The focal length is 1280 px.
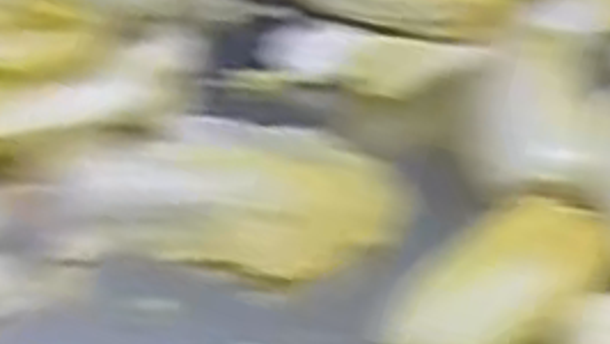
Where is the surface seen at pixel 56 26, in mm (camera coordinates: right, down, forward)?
(-129, -76, 681)

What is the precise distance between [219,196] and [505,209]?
141 millimetres

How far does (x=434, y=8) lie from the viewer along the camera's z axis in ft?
2.423

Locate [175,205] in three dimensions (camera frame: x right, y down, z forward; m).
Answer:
(-0.062, 0.016, 0.633)

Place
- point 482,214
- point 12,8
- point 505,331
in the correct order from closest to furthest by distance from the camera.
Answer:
1. point 505,331
2. point 482,214
3. point 12,8

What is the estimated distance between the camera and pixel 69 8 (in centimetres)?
69.3

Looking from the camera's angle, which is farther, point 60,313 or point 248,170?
point 248,170

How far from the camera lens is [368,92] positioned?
2.253ft

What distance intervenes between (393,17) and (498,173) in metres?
0.154

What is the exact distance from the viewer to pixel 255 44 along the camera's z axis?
2.380ft

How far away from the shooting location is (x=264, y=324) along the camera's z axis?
1.877 ft

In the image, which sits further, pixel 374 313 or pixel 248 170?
pixel 248 170

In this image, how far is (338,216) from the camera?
621 mm

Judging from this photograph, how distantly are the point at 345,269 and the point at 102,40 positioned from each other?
195 mm

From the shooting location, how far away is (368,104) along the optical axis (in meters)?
0.680

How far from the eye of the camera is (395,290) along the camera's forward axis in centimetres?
57.6

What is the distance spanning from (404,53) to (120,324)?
0.766 ft

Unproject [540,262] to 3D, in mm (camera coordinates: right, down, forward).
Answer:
(106, 41, 574)

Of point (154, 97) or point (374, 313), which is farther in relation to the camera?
point (154, 97)

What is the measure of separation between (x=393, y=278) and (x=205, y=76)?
0.183 metres

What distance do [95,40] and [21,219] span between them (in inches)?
4.48

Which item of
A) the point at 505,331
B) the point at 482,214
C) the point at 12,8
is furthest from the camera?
the point at 12,8

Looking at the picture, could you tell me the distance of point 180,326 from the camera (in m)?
0.573
